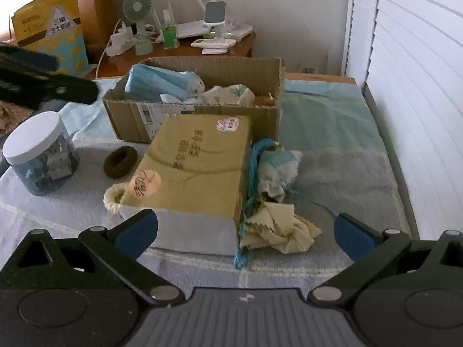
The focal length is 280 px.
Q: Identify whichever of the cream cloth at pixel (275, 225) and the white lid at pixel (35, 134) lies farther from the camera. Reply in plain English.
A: Of the cream cloth at pixel (275, 225) and the white lid at pixel (35, 134), the one farther from the camera is the white lid.
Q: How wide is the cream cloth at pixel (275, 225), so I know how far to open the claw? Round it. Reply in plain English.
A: A gripper closing on the cream cloth at pixel (275, 225) needs an opening of about 4 cm.
